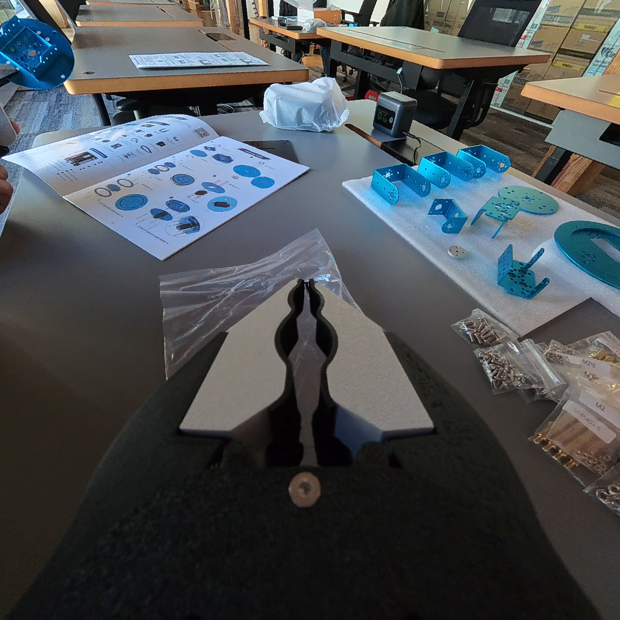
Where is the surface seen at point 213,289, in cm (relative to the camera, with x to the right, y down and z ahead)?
(-9.7, -2.0, 26.1)

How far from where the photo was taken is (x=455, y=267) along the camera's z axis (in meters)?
0.290

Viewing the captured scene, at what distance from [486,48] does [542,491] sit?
211.0 cm

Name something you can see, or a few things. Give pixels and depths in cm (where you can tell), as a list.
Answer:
- white bag [302, 104]: 51.0 cm
- clear empty plastic bag [235, 295]
- grey table [84, 301]: 24.6 cm
- grey box [394, 114]: 51.2 cm
- blue ring [590, 252]
- open instruction booklet [161, 180]: 38.7 cm

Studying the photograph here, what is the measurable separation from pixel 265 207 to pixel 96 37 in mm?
1598

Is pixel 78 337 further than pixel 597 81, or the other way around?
pixel 597 81

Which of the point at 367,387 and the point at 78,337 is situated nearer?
the point at 367,387

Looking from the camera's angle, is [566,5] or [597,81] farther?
[566,5]

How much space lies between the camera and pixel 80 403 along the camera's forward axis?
7.43 inches

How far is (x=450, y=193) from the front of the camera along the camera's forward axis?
15.45 inches

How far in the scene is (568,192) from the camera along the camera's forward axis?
1.944 metres

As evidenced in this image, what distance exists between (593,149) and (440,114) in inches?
49.70

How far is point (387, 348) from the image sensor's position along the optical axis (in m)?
0.088

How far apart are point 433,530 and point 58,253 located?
396 mm

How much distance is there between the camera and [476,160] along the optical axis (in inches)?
16.27

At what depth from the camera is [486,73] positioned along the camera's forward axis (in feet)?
4.262

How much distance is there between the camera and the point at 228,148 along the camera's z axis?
1.521ft

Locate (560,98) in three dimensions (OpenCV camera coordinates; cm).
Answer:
(78.4, -66.3, 81.5)
